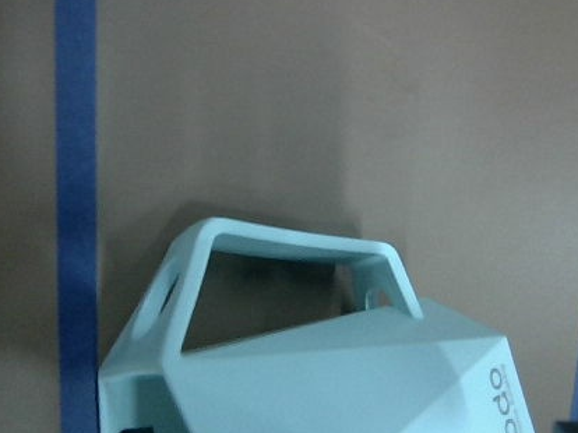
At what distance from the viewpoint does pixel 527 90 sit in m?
0.256

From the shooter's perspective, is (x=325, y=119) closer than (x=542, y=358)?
Yes

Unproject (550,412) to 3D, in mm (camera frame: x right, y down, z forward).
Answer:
(127, 95, 313)

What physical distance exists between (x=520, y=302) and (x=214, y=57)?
0.178 meters

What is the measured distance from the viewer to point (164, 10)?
170 mm

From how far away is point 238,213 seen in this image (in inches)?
7.67

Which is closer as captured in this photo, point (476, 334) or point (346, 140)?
point (476, 334)

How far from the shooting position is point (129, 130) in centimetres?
17.2

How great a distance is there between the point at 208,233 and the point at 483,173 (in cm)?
12.9

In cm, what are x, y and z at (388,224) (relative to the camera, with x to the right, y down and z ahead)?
(3.6, 0.3, 23.0)

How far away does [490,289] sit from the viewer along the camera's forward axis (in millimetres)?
269

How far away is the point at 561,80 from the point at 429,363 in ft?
0.504

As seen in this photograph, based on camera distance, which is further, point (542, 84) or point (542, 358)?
point (542, 358)

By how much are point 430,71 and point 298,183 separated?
66 millimetres

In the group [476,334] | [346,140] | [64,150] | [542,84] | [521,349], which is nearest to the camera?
[64,150]

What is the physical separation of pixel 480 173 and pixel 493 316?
0.064m

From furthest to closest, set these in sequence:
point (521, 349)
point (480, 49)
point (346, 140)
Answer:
point (521, 349)
point (480, 49)
point (346, 140)

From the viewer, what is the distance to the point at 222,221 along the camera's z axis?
0.173 metres

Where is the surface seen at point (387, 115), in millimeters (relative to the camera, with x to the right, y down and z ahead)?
(34, -34, 219)

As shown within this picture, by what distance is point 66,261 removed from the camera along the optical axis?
17.0cm

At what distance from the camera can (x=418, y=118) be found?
0.227 metres

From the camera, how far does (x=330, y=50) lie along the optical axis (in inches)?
7.92

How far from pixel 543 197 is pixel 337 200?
112mm
